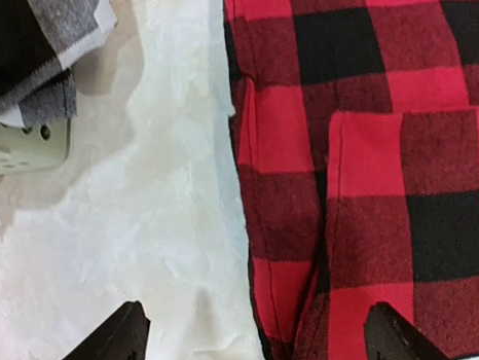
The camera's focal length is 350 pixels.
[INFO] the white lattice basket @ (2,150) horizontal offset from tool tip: 0.117 meters left
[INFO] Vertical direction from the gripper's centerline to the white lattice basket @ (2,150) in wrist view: up
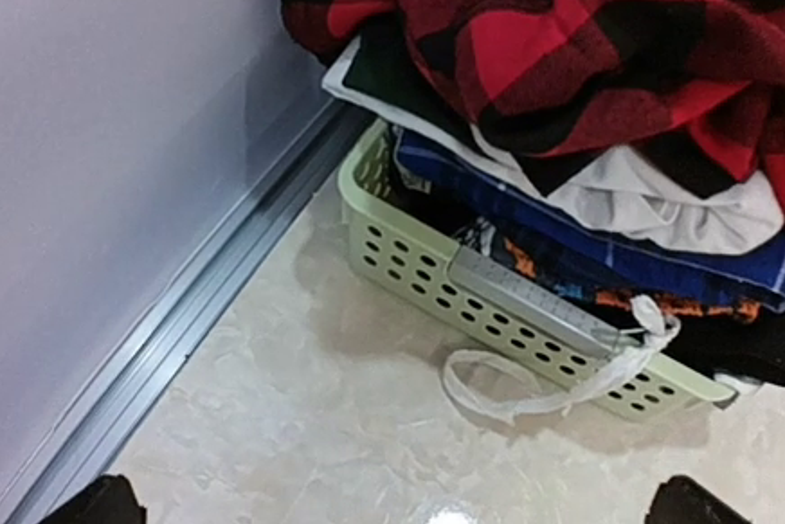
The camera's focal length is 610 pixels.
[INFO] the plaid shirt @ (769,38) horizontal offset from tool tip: 0.107 meters right
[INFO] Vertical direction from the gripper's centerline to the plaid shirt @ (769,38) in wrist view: up
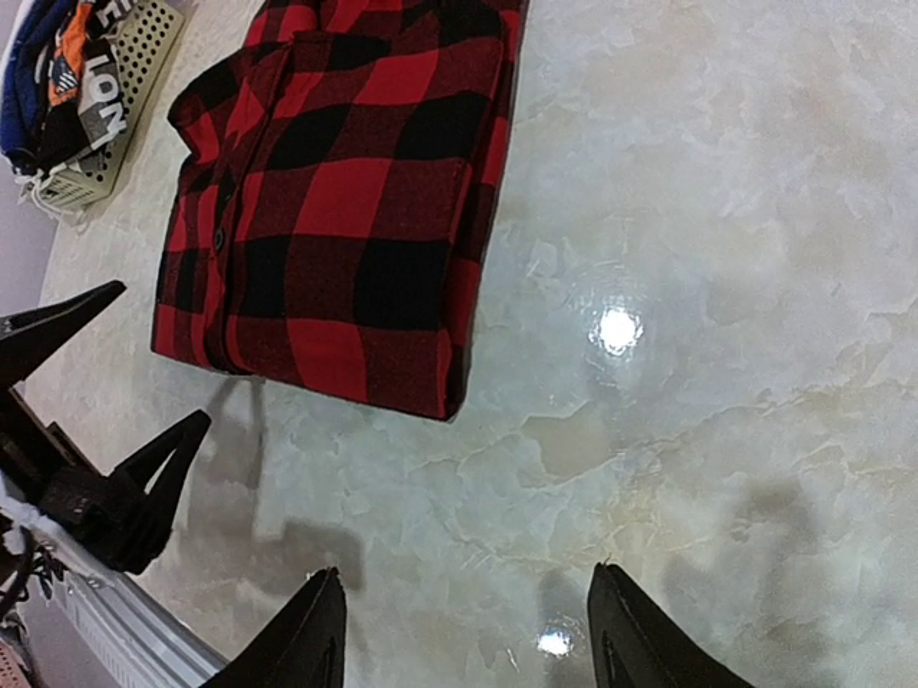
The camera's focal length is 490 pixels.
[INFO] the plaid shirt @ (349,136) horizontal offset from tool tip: 0.057 meters left
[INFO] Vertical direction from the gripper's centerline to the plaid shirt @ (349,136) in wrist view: up
